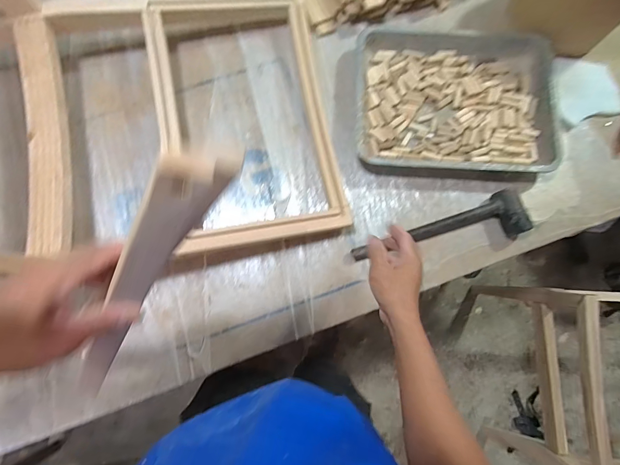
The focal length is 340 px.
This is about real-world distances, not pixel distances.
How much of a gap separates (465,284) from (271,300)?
1.036 metres

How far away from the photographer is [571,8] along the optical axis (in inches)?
24.80

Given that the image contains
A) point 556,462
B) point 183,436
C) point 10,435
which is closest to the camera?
point 183,436

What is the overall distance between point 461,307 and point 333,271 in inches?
38.19

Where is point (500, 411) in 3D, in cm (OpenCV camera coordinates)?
(72.7, 68.2, 130.6)

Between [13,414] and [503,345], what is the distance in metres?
1.484

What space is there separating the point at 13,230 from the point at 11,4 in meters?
0.393

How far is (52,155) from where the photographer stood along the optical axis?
0.576 m

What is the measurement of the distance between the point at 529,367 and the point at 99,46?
1709 millimetres

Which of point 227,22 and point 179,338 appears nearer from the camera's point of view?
point 179,338

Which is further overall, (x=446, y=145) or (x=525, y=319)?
(x=525, y=319)

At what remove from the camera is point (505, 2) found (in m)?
0.739

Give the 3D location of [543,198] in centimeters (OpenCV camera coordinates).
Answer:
(45.2, -6.5, 66.2)

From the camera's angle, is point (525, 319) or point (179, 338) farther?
point (525, 319)

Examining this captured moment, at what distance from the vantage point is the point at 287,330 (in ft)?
2.030

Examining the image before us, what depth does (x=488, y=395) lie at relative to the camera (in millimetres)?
1311

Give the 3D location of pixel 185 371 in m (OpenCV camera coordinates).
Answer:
(-0.221, 0.247, 0.609)

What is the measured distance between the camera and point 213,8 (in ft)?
2.182

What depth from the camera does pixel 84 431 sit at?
1317 mm

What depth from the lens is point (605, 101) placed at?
2.210 ft

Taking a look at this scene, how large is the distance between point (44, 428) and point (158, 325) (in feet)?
0.857

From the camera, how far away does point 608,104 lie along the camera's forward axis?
0.674 meters

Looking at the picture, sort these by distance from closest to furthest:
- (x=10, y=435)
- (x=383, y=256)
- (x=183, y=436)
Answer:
(x=183, y=436) < (x=383, y=256) < (x=10, y=435)
